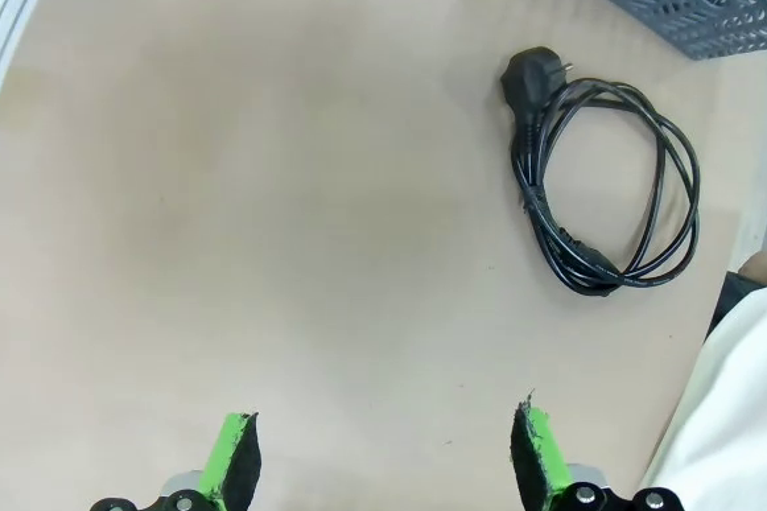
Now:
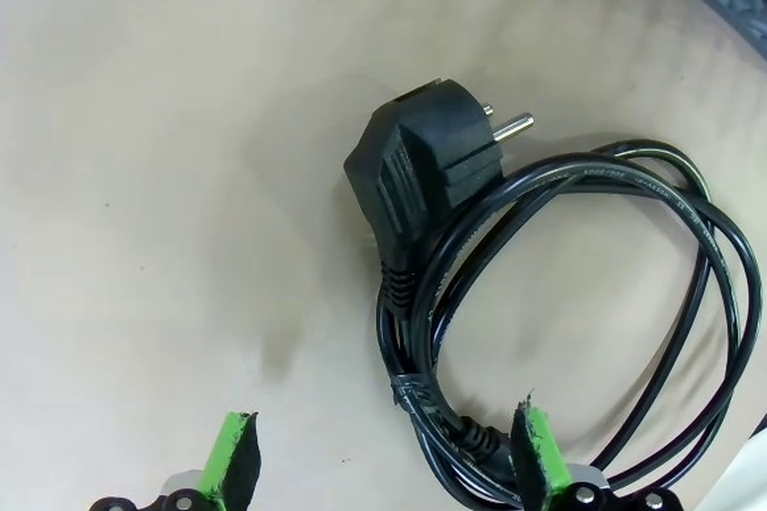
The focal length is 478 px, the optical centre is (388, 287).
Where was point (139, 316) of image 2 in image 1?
[374, 165]
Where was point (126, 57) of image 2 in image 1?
[376, 25]
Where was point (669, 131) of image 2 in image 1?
[630, 80]
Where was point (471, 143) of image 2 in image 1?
[555, 67]
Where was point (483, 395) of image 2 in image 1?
[563, 219]
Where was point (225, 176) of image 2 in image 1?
[432, 89]
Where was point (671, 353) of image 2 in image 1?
[656, 199]
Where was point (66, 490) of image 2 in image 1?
[267, 330]
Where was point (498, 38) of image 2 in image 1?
[548, 37]
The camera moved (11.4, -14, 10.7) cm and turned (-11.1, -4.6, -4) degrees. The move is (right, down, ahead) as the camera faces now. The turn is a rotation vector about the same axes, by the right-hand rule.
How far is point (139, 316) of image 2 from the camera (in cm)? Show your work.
In image 1: (374, 165)
Lens distortion: too large to triangulate
Depth by eye ≈ 16.2 cm
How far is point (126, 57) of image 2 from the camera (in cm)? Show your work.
In image 1: (376, 25)
Lens distortion: too large to triangulate
Depth by eye ≈ 13.0 cm
